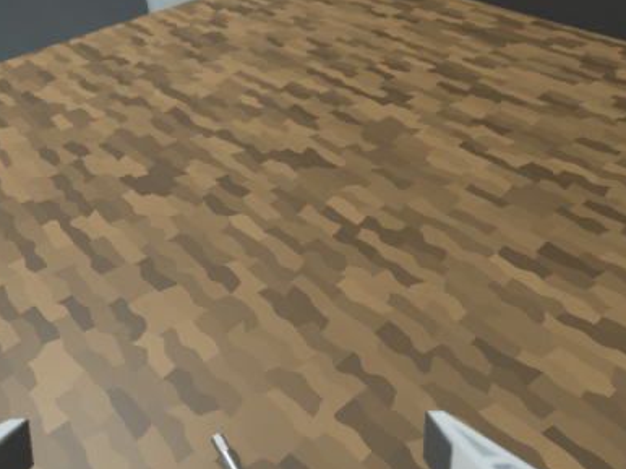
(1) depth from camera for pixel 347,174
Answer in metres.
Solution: 0.40 m.
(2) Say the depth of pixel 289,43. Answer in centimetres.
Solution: 60 cm.
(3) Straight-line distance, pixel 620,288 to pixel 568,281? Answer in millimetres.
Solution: 28 mm.
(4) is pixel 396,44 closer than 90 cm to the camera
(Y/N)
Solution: Y.
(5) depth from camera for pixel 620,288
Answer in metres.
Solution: 0.31 m.
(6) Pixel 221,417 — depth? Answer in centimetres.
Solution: 25 cm.
